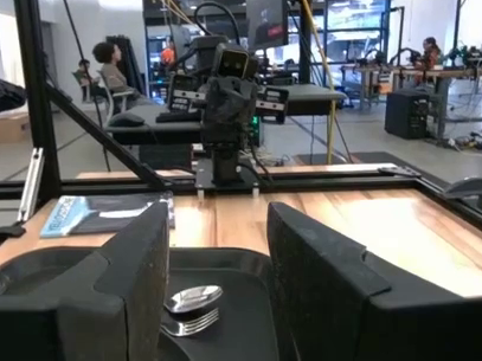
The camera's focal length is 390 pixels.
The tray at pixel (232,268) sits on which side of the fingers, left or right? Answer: right
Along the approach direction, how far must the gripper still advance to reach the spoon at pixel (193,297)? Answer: 24.2cm
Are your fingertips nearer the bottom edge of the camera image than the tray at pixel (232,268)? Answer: no
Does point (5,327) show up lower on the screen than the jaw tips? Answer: yes
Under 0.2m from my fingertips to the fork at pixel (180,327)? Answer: no
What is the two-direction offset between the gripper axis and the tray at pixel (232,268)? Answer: right: 4.8cm and down: 25.9cm
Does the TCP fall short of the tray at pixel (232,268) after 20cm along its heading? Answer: yes
